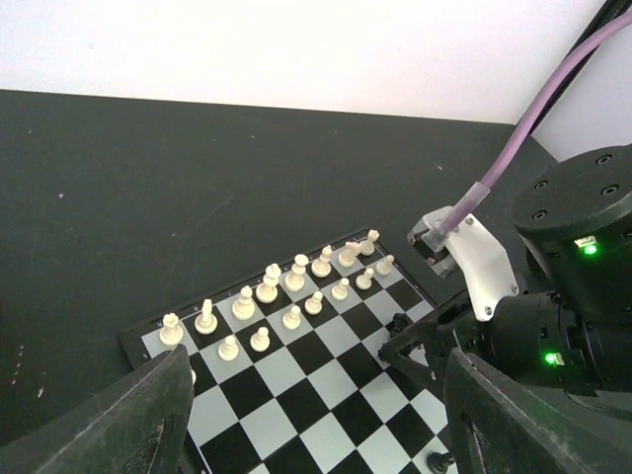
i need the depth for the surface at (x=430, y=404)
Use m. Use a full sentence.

Seen from the camera, the surface at (x=430, y=404) lies at a depth of 0.327 m.

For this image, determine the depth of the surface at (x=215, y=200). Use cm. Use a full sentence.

The distance from the camera to the surface at (x=215, y=200) is 44.2 cm.

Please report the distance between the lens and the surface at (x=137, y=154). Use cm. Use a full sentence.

The range from the camera to the surface at (x=137, y=154) is 46.1 cm.

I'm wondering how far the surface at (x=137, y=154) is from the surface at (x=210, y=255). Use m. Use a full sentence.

As the crow flies, the surface at (x=210, y=255) to the surface at (x=137, y=154) is 0.174 m.

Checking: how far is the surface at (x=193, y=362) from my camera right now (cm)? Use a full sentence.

Measured from the camera, the surface at (x=193, y=362) is 29.9 cm away.

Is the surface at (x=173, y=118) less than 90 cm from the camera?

Yes.

